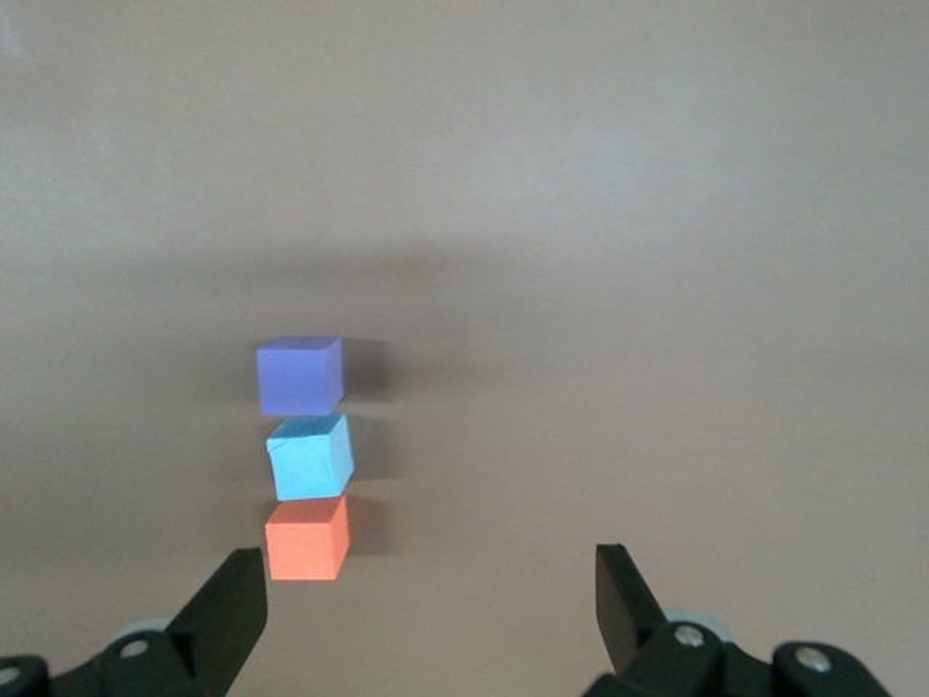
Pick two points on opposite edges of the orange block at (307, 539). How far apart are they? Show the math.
True size ≈ 8.0 cm
Edge pixels: (268, 543), (349, 536)
Size in pixels = √((349 - 268)² + (543 - 536)²) = 81 px
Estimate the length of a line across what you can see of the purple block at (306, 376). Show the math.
True size ≈ 7.3 cm
Edge pixels: (259, 376), (341, 376)
Size in pixels = 341 - 259 = 82 px
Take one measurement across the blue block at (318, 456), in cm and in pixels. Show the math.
True size ≈ 7.9 cm
Edge pixels: (271, 460), (352, 454)
Size in pixels = √((352 - 271)² + (460 - 454)²) = 81 px
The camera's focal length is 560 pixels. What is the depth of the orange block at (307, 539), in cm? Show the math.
Distance from the camera = focal length · true size / size in pixels = 560 · 8.0 / 81 = 55.3 cm
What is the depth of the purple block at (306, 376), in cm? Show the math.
Distance from the camera = focal length · true size / size in pixels = 560 · 7.3 / 82 = 49.9 cm
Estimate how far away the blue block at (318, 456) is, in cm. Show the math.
Distance from the camera = focal length · true size / size in pixels = 560 · 7.9 / 81 = 54.6 cm
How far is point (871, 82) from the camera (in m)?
0.485
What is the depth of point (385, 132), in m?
0.503
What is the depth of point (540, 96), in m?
0.493
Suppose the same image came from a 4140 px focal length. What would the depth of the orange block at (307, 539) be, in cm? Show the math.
Distance from the camera = focal length · true size / size in pixels = 4140 · 8.0 / 81 = 408.9 cm
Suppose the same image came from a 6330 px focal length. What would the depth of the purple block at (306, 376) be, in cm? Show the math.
Distance from the camera = focal length · true size / size in pixels = 6330 · 7.3 / 82 = 563.5 cm
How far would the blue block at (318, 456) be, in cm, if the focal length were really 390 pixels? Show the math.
Distance from the camera = focal length · true size / size in pixels = 390 · 7.9 / 81 = 38.0 cm
